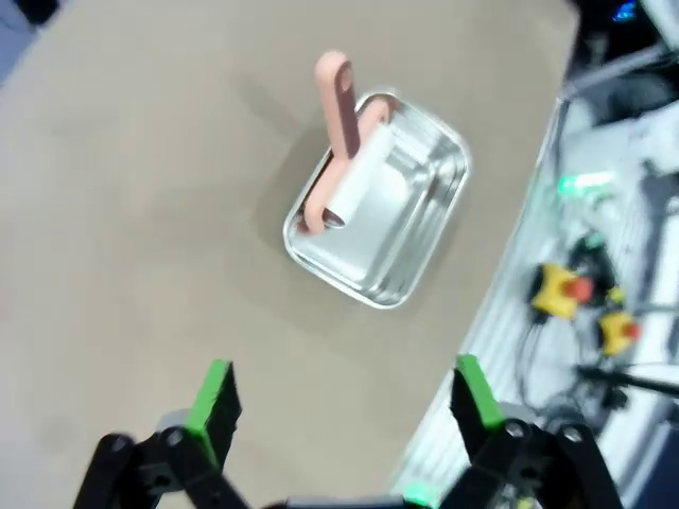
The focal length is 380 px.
- depth of the spot at x=59, y=395
Use a full sentence.
- The spot at x=59, y=395 has a depth from the camera of 29.6 centimeters.
- Of the spot at x=447, y=418 and the spot at x=310, y=28, is the latter farther from the camera?
- No.
- Given the spot at x=512, y=127 and the spot at x=552, y=301, return the one farther from the camera. Use a full sentence.
- Between the spot at x=512, y=127 and the spot at x=552, y=301, the greater distance from the camera belongs to the spot at x=552, y=301.
- How far into the scene is the spot at x=185, y=293, counting from the camera? Use a full sentence.
- The distance from the camera to the spot at x=185, y=293 is 33.6 centimeters.
- Is the spot at x=109, y=348 nearer than 20 centimeters to the camera or not?
- No.
